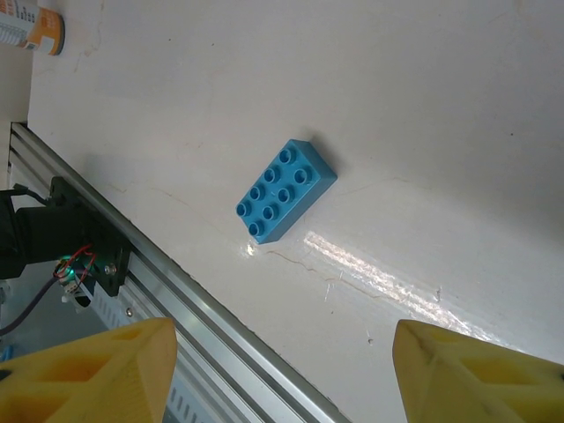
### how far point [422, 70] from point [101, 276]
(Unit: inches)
approx. 14.8 inches

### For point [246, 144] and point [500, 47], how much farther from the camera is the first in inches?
approx. 3.9 inches

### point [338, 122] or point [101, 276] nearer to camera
point [338, 122]

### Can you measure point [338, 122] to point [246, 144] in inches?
approx. 3.0 inches

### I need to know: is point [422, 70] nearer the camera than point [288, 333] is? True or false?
true

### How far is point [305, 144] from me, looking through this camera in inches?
approx. 8.2 inches

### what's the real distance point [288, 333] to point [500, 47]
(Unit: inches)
approx. 7.8 inches

